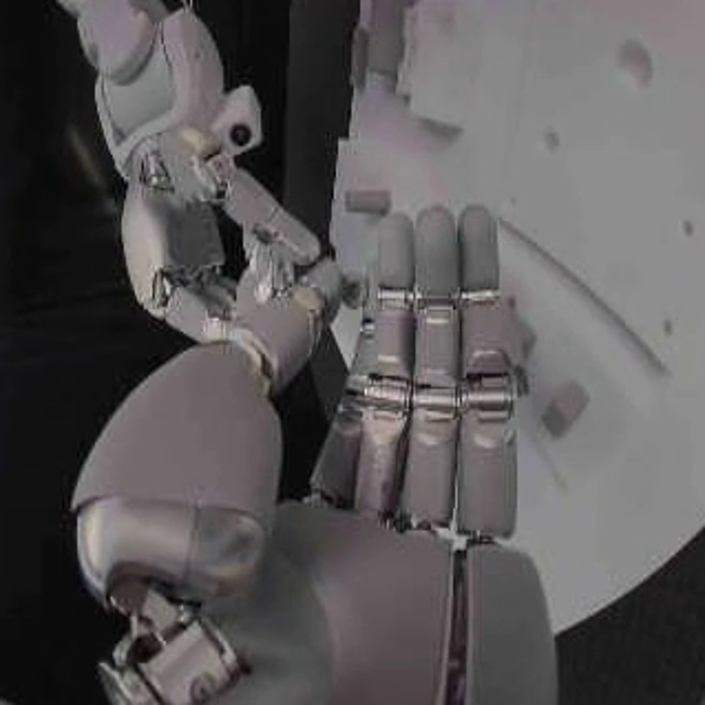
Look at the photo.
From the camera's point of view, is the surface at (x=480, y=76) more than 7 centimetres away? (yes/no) yes
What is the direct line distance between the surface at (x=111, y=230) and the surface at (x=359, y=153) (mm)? 1264 millimetres
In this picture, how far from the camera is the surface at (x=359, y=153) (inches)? 11 inches
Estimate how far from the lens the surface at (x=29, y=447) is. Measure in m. 0.65 metres
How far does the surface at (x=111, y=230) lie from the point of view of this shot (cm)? 96 centimetres
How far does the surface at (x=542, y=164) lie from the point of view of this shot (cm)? 12 centimetres
